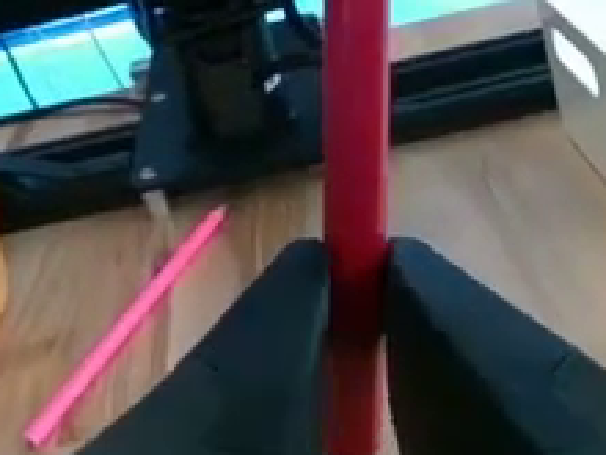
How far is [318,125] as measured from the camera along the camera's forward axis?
0.492m

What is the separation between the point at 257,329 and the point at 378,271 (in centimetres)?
2.6

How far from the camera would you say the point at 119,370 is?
38.6cm

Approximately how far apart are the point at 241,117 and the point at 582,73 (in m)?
0.184

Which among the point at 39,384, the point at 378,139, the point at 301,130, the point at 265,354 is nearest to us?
the point at 265,354

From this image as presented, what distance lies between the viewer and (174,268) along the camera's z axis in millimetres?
435

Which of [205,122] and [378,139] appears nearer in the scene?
[378,139]

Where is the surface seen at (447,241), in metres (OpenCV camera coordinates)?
(0.066, 0.005, 0.415)

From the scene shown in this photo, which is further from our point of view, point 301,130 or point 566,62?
point 301,130

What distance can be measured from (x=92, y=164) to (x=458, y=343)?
0.441 meters

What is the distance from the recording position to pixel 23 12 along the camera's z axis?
2.656 feet

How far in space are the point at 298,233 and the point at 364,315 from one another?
1.131 ft

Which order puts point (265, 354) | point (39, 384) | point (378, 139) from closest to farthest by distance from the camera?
point (265, 354) < point (378, 139) < point (39, 384)

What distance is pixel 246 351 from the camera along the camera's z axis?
0.248ft

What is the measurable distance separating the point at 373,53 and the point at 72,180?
0.420 m

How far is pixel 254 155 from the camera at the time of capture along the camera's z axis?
1.582 ft

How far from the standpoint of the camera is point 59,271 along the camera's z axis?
46.2 cm

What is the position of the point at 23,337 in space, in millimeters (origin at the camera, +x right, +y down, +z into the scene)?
(-130, 50, 420)

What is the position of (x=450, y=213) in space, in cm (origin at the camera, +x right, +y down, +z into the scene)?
(7.1, -0.8, 43.4)

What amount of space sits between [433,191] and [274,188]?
3.49 inches

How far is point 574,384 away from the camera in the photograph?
0.236 ft

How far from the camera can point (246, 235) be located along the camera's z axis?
45.4 cm

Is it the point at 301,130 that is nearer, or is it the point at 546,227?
the point at 546,227
